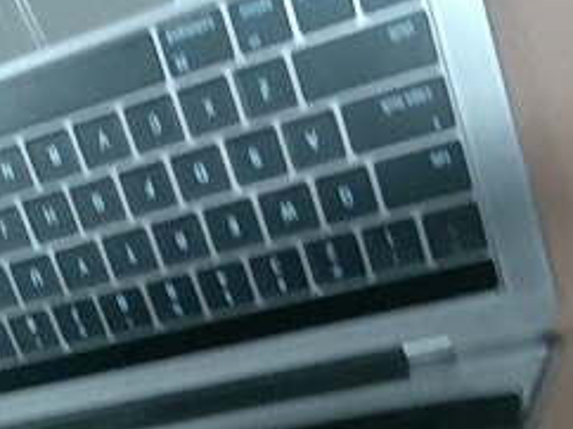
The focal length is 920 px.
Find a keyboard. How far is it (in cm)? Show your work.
Position in the image: (235, 171)
Opposite edges: (57, 59), (139, 361)
Span in pixels = sqrt((139 - 57)^2 + (361 - 59)^2) = 313 px
Physical span ≈ 10.2 cm
Distance = focal length * physical span / span in pixels = 920 * 10.2 / 313 = 30.0 cm
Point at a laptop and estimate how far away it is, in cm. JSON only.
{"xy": [62, 84], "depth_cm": 28.7}
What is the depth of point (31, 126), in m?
0.294
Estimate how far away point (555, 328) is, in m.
0.279
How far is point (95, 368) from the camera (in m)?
0.319
